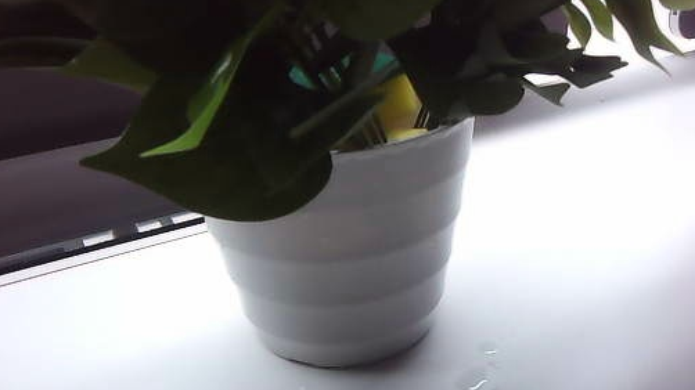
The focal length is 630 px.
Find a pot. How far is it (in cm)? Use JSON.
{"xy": [350, 268], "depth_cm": 30.1}
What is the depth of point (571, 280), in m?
0.408
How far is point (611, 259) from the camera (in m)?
0.429
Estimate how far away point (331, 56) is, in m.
0.217
